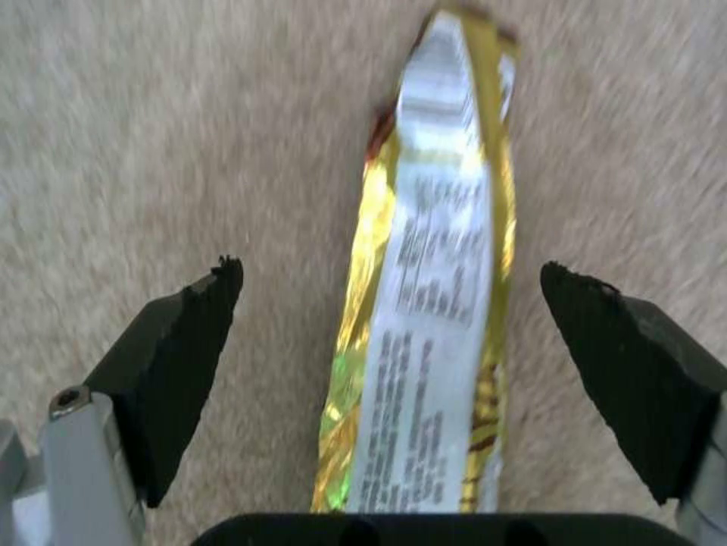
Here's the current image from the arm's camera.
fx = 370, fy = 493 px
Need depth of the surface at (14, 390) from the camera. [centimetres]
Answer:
The camera is 13.5 cm from the surface at (14, 390).
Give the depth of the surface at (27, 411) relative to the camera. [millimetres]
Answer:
That's 134 mm.
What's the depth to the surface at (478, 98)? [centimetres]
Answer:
Its depth is about 12.0 cm.
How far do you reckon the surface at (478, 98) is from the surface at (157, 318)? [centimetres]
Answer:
10.5 cm
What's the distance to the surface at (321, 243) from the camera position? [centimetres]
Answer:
Close to 14.0 cm.
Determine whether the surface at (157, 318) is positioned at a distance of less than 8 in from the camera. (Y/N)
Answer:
Y.
